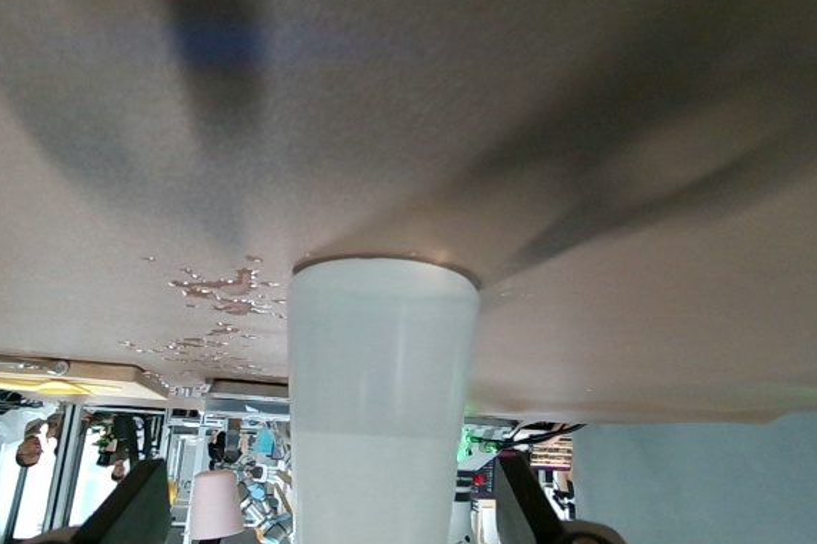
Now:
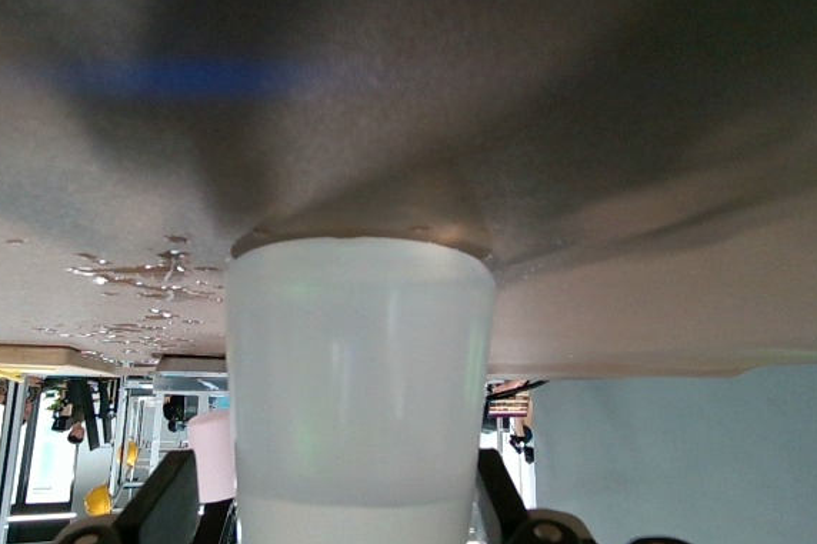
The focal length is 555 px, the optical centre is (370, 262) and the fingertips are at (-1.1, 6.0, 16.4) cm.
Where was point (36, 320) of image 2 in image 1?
[120, 332]
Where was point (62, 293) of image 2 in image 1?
[148, 304]
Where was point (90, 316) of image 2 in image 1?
[168, 329]
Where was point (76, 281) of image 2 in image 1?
[164, 293]
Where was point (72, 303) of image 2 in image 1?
[155, 315]
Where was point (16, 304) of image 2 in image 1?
[107, 315]
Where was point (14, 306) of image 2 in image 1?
[105, 316]
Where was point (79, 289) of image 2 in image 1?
[164, 300]
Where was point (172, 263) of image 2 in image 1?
[244, 277]
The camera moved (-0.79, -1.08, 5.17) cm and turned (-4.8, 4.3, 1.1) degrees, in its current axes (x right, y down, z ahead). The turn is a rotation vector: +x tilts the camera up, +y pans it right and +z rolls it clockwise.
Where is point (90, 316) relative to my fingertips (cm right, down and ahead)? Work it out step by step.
In image 1: (168, 329)
Lens distortion: small
Corrected for the turn = (168, 329) rotated by (4.8, -4.3, -1.1) degrees = (122, 288)
Shift in x = 122 - 90 = 32 px
Pixels from centre = 122 - 370 = -248 px
Depth = (focal length * move right - pixels from centre * move ahead) / shift = (555 * (-0.79) - (-248) * 5.17) / 32 = (-438.45 - (-1282.16)) / 32 = 843.71 / 32 = 26.4 cm
Right of the camera = (x - centre x) * depth / focal length = (90 - 370) * 26.4 / 555 = -13.3 cm
Down from the camera = (y - centre y) * depth / focal length = (316 - 262) * 26.4 / 555 = 2.6 cm
From the fingertips = (right, down, depth) - fingertips = (-13.3, 2.6, 26.4) - (-1.1, 6.0, 16.4) = (-12.2, -3.4, 10.0) cm
Between the fingers? no
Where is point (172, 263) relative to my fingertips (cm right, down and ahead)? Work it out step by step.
In image 1: (244, 277)
Lens distortion: small
Corrected for the turn = (244, 277) rotated by (4.8, -4.3, -1.1) degrees = (199, 233)
Shift in y = 233 - 263 = -30 px
Pixels from centre = 233 - 262 = -29 px
Depth = (focal length * move down - pixels from centre * move ahead) / shift = (555 * (-1.08) - (-29) * 5.17) / (-30) = (-599.4 - (-149.93)) / (-30) = -449.47 / (-30) = 15.0 cm
Right of the camera = (x - centre x) * depth / focal length = (172 - 370) * 15.0 / 555 = -5.4 cm
Down from the camera = (y - centre y) * depth / focal length = (263 - 262) * 15.0 / 555 = 0.0 cm
From the fingertips = (right, down, depth) - fingertips = (-5.4, 0.0, 15.0) - (-1.1, 6.0, 16.4) = (-4.3, -6.0, -1.4) cm
Between the fingers? no
